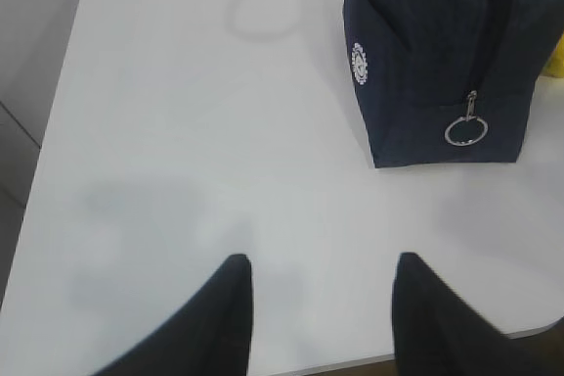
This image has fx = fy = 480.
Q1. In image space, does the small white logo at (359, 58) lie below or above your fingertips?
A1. above

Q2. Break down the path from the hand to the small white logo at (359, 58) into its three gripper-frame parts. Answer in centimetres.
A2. 3.3 cm to the right, 1.1 cm up, 30.5 cm forward

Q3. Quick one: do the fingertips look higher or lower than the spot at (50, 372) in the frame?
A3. higher

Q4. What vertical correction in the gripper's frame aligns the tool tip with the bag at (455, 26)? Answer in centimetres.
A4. 4.6 cm up

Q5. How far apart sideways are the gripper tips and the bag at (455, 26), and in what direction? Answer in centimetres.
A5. 8.3 cm to the right

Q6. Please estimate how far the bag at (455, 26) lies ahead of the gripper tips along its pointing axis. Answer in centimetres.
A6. 20.7 cm

